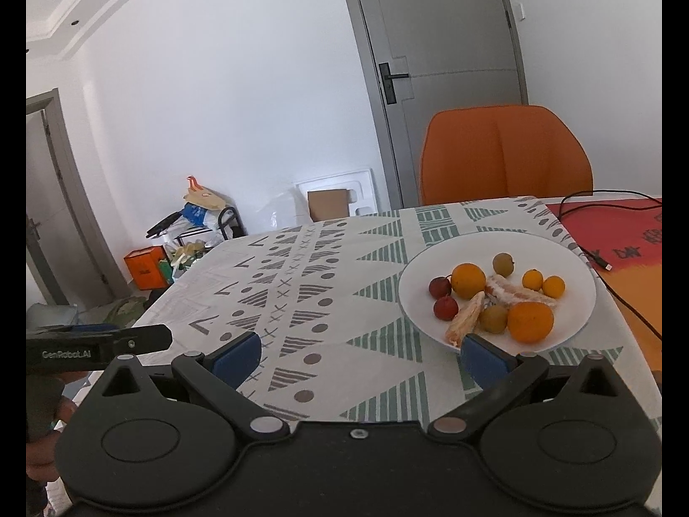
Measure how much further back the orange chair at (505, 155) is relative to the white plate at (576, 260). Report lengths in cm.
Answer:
44.9cm
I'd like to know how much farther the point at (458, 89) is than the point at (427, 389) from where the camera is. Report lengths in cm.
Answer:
116.3cm
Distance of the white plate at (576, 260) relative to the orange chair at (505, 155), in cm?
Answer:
55.5cm
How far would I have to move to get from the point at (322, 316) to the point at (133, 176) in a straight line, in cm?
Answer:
239.2cm
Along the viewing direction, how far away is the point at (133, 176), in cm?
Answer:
197.1cm
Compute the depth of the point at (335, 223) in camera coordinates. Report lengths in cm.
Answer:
59.8cm
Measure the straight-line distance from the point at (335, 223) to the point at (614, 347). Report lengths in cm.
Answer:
50.2cm
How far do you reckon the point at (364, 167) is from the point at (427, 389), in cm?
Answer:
161.1cm
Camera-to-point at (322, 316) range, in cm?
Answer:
35.8cm
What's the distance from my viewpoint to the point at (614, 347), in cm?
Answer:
19.3cm
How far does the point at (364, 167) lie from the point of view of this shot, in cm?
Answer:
172.0cm
